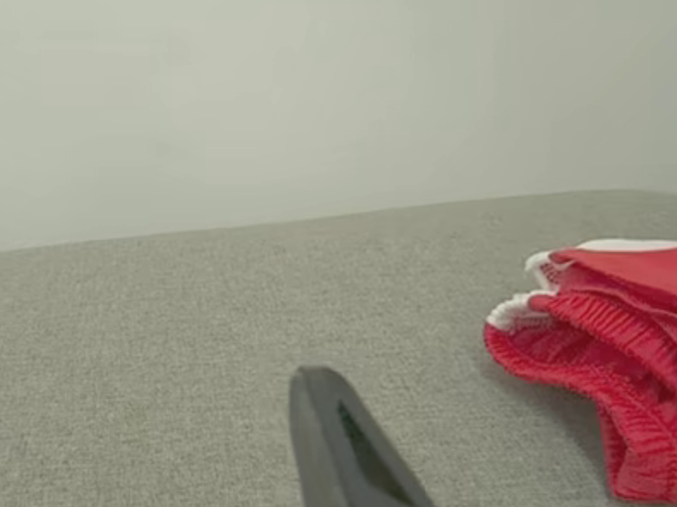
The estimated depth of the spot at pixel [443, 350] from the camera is 0.35 meters.
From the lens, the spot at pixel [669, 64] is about 0.70 meters away.
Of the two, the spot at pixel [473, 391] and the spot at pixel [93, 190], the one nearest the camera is the spot at pixel [473, 391].
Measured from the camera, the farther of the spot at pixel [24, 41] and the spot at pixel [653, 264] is the spot at pixel [24, 41].
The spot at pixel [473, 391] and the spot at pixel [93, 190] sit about 0.40 meters from each other.
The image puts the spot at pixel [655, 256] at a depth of 0.34 meters.
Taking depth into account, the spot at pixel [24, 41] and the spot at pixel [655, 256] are 0.44 meters apart.
